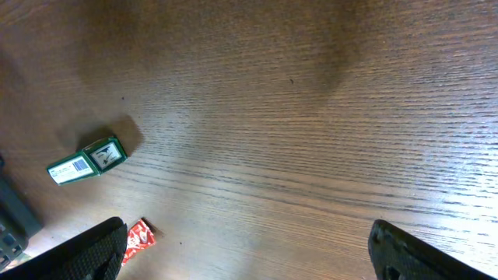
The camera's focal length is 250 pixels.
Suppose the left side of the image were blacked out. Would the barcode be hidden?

yes

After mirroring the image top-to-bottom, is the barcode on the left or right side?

left

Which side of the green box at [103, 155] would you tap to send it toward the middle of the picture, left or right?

left

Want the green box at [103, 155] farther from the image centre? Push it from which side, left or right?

right

